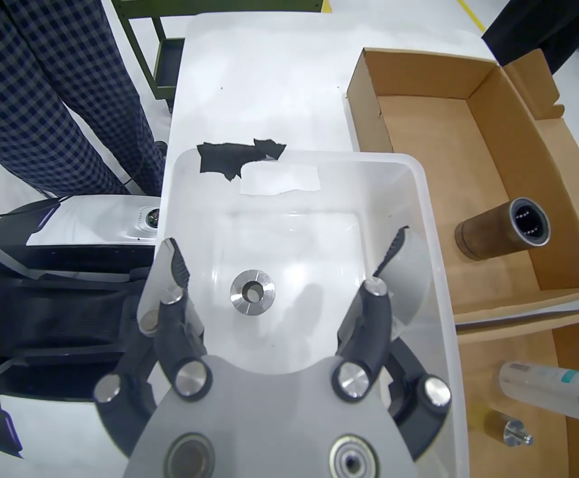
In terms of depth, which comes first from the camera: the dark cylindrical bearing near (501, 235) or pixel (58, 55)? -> The dark cylindrical bearing near (501, 235)
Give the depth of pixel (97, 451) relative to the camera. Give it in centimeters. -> 35.2 centimeters
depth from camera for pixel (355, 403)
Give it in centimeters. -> 5.3 centimeters
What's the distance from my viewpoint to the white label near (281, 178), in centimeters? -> 19.6 centimeters
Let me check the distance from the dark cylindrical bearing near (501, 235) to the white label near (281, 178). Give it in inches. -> 8.9 inches
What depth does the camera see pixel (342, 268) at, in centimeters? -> 24.0 centimeters
